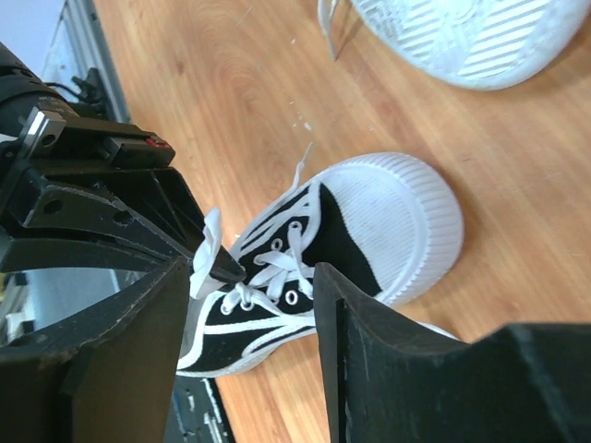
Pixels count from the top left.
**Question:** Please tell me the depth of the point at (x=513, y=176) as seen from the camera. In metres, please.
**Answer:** approx. 0.207 m

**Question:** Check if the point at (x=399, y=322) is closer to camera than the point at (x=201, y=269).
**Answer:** yes

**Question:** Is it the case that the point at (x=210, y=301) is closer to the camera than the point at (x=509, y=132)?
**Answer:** no

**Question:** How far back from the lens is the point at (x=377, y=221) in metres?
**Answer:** approx. 0.210 m

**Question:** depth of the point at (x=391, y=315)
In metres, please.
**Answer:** approx. 0.092 m

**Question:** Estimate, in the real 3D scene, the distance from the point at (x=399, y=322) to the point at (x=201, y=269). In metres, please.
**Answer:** approx. 0.136 m

